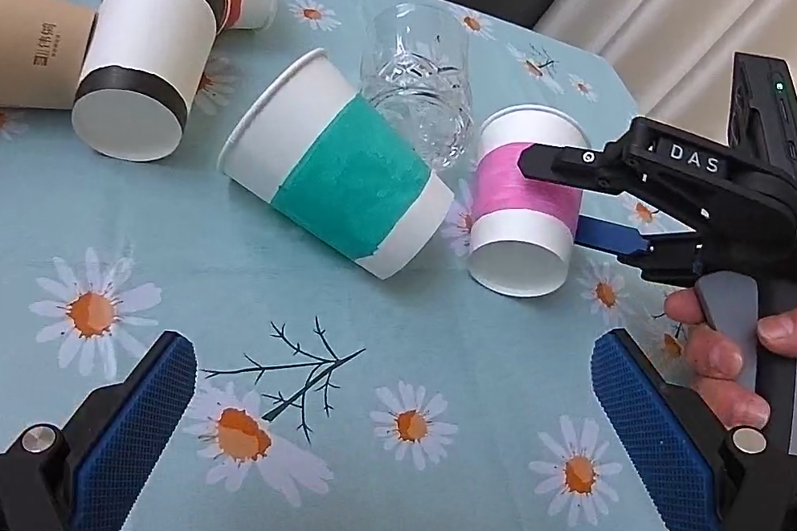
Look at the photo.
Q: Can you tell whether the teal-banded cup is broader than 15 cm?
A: no
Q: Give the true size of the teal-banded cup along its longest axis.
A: 9.2 cm
